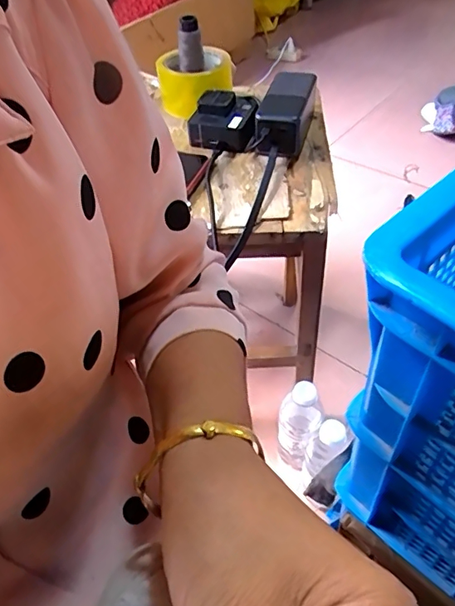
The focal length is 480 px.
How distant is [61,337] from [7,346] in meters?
0.022

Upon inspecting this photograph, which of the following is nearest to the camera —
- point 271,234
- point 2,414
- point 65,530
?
point 2,414

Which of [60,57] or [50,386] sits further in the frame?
[50,386]

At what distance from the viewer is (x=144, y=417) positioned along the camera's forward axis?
34.4 cm

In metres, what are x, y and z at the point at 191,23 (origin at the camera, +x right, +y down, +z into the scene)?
(-0.045, -0.344, 0.589)

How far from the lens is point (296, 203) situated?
0.511 m

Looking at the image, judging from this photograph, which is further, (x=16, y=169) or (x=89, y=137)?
(x=89, y=137)

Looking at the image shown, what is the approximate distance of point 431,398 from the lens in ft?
1.142

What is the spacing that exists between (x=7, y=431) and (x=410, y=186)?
1.213m

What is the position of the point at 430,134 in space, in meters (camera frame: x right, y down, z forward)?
(0.572, -0.476, 1.347)

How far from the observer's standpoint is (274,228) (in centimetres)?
48.7

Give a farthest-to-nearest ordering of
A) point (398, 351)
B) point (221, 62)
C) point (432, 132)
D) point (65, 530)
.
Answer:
point (432, 132), point (221, 62), point (398, 351), point (65, 530)

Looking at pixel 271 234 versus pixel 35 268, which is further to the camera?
pixel 271 234

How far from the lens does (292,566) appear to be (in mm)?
140

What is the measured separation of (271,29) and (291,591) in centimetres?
230.2

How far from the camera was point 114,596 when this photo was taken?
199mm

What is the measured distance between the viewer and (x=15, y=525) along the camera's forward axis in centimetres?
25.1

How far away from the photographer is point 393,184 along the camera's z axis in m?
1.245

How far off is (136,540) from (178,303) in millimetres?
150

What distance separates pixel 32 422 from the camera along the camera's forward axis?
21.7cm

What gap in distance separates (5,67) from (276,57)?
1.881 m

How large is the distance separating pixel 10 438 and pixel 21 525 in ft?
0.241

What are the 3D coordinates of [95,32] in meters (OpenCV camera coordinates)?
(-0.055, -0.113, 0.200)
